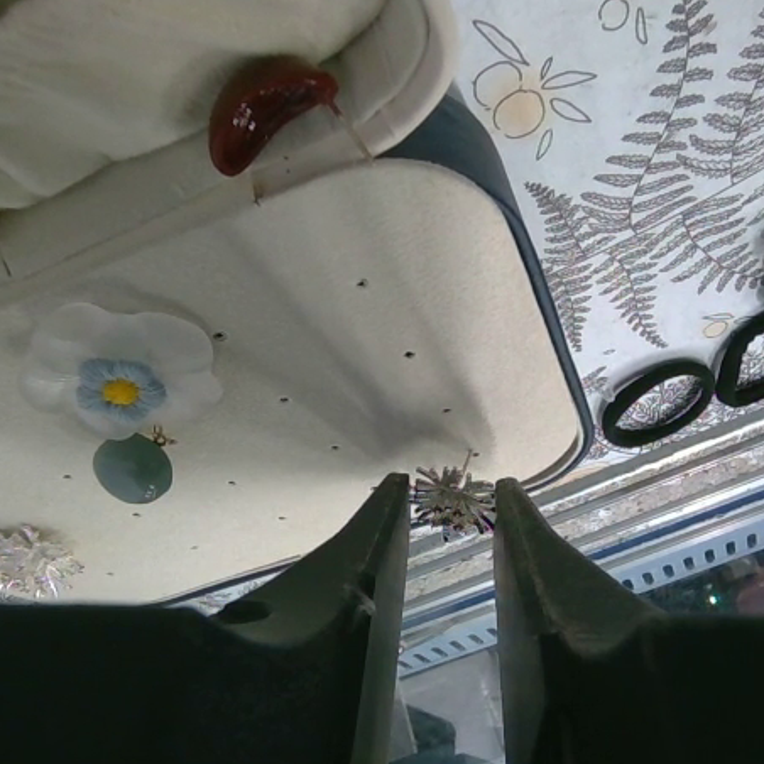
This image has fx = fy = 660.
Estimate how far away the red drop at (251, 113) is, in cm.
8.6
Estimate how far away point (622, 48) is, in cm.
12.5
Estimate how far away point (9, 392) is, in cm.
11.2
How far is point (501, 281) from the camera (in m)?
0.111
